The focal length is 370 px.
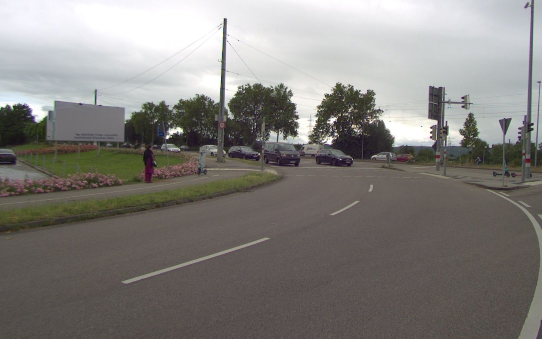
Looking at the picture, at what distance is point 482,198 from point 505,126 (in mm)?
6228

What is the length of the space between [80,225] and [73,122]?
4495 centimetres

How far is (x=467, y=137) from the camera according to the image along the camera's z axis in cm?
5843

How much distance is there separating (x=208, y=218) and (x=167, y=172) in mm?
10818

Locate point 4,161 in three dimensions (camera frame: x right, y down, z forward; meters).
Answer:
(-27.40, -0.78, 38.50)

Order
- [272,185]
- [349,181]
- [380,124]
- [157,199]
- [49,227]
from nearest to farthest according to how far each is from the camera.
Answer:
[49,227] < [157,199] < [272,185] < [349,181] < [380,124]

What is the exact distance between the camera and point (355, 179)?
19.7 metres

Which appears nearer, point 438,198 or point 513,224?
point 513,224

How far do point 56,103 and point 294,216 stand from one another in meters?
46.7

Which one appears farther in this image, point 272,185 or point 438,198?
point 272,185

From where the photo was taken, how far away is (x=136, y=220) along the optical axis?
857cm

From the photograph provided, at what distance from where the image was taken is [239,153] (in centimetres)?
3913

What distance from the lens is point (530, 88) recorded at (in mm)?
22569

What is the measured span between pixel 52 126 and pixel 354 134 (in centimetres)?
4992

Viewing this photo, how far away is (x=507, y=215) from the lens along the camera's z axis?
944 centimetres

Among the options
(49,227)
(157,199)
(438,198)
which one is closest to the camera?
(49,227)

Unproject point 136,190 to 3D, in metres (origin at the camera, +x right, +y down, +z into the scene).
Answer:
(-4.82, 0.70, 13.40)

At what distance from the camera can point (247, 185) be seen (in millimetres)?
15230

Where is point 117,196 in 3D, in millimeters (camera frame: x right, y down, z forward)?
(-4521, 759, 11001)

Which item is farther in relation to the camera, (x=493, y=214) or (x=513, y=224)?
(x=493, y=214)

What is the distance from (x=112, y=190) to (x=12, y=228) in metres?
5.43

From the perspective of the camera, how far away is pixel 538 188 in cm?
1609

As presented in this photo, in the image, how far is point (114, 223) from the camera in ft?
27.4
